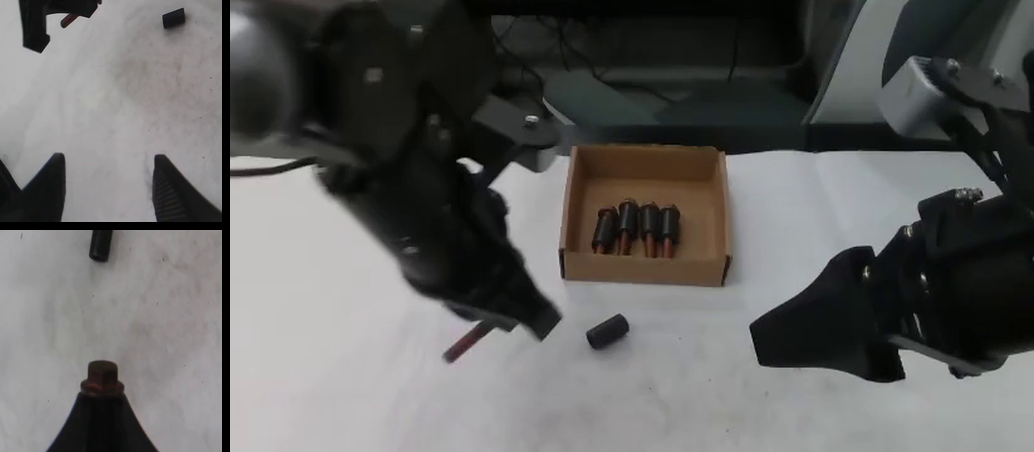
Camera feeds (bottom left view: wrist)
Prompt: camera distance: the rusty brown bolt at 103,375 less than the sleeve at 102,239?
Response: yep

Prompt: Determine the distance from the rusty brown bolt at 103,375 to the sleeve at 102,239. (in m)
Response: About 0.138 metres.

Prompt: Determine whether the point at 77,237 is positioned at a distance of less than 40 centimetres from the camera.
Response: yep

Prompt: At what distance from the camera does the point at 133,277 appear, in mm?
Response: I'd say 219 millimetres.

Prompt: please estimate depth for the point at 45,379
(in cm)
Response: Looks like 21.8 centimetres.

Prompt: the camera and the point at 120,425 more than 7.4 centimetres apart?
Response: yep

